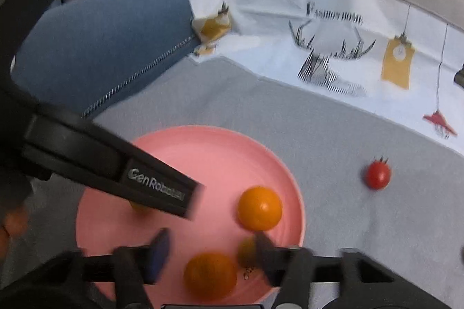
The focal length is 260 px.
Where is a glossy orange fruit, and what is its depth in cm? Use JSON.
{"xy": [259, 207], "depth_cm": 20.6}
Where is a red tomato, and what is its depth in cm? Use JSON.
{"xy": [377, 175], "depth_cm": 24.6}
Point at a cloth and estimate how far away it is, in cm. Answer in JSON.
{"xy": [333, 17], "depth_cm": 39.6}
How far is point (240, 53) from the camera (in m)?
0.449
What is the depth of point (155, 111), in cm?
32.1
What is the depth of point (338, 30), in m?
0.401
